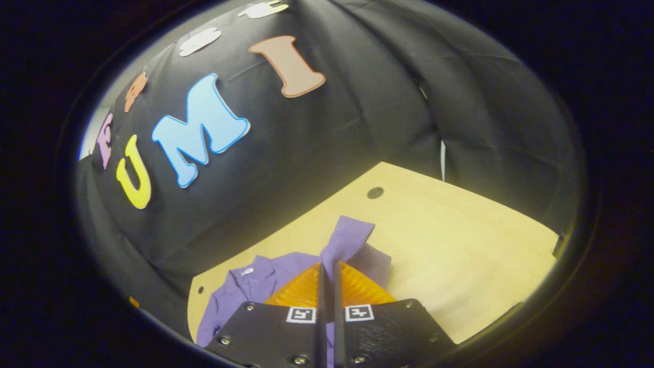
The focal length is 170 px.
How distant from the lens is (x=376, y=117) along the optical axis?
51.5 centimetres

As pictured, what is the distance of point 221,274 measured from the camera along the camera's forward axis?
1.501ft

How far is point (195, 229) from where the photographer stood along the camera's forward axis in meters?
0.460

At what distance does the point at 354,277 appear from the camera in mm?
105

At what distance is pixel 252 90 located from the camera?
38.6 centimetres

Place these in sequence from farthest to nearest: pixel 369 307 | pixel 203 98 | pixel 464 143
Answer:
pixel 464 143
pixel 203 98
pixel 369 307

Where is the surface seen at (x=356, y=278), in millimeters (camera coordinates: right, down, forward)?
(22, 78, 103)

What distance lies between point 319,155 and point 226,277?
0.557m

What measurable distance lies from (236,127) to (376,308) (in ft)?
1.662

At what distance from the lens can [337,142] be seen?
1.718 feet

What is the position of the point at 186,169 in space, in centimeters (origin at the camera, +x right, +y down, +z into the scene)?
(-45.4, -5.7, 39.7)

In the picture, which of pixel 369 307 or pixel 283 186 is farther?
pixel 283 186

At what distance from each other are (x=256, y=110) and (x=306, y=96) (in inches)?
6.20

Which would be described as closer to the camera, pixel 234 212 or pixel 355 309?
pixel 355 309

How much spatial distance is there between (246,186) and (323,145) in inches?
11.01

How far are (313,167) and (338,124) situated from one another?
17.6 centimetres

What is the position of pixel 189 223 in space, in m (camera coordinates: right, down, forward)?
(-0.510, 0.163, 0.450)

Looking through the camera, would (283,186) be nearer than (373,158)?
Yes

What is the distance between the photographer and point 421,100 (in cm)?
46.1

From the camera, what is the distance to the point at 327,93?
464mm

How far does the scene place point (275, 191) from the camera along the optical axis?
50.5 cm

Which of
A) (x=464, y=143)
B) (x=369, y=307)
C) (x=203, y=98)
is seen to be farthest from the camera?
(x=464, y=143)

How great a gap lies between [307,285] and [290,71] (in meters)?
0.574
